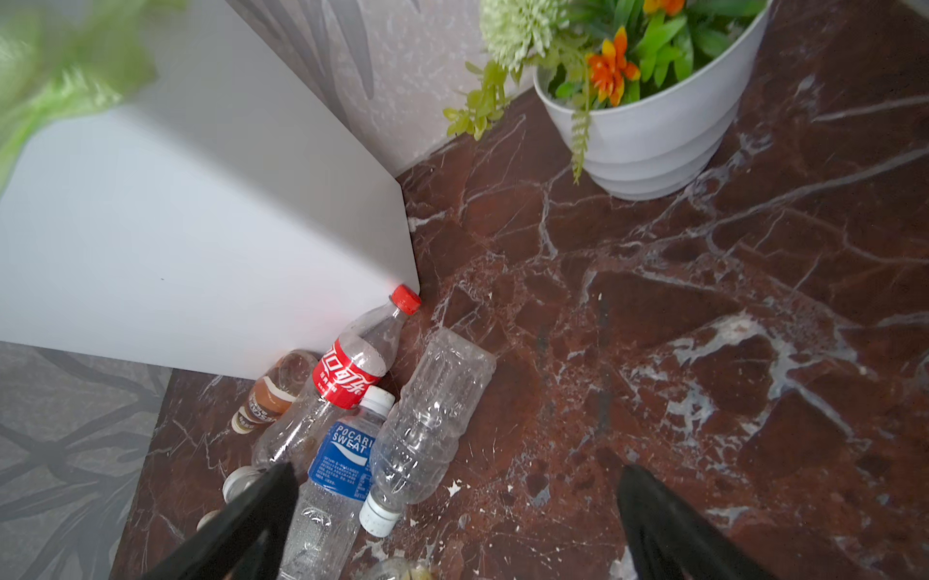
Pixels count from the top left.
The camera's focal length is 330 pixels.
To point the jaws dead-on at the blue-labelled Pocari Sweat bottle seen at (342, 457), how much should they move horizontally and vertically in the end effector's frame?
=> left by 9.1 cm, down by 15.6 cm
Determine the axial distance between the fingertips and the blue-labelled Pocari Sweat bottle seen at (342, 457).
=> about 12.9 cm
